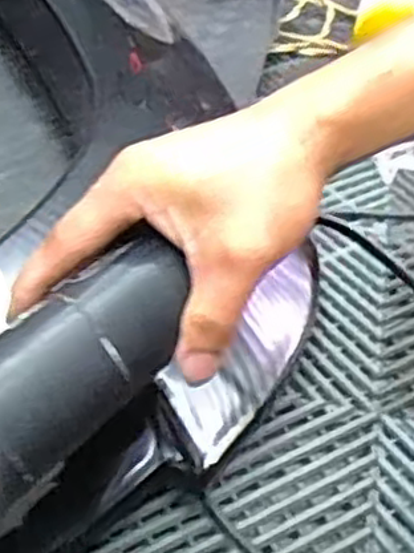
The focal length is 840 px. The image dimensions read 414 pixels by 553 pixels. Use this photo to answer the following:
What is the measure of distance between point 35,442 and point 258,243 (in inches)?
4.79

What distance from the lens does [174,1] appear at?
0.984 metres

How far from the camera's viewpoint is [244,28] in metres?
0.959

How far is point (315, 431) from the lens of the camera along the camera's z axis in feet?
1.844

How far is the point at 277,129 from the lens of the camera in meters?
0.371

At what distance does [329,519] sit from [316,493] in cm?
1.9

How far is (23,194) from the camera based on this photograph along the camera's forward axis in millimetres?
733

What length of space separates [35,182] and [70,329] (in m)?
0.430

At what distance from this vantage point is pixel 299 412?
22.51 inches

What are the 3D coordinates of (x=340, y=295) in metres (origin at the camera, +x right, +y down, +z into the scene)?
(0.100, 0.015, 0.662)

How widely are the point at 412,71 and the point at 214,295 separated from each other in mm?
122

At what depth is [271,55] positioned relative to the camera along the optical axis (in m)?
0.924

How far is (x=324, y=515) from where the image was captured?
515 millimetres

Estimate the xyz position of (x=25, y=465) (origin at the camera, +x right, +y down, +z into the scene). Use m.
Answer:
(-0.069, 0.073, 0.315)

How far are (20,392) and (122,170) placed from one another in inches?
4.11

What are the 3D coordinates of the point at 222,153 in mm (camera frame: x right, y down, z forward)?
(6, -52, 368)

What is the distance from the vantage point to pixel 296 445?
0.552m

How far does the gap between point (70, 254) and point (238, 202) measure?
0.074 metres
